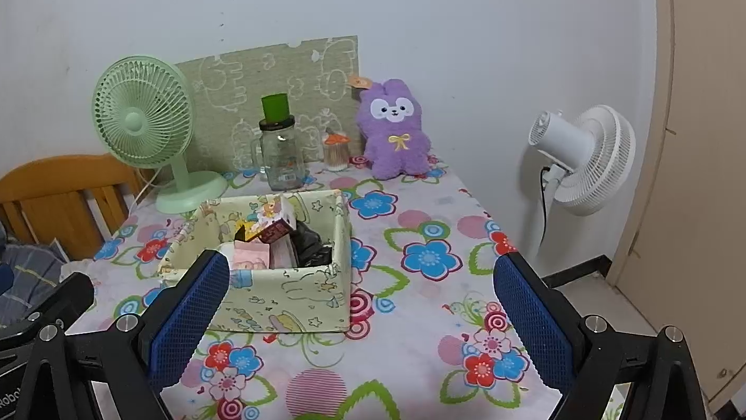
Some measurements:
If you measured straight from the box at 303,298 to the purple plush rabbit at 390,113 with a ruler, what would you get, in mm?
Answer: 444
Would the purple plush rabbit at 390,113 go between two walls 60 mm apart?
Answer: Nope.
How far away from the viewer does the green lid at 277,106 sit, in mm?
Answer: 584
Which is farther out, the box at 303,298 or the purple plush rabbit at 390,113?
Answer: purple plush rabbit
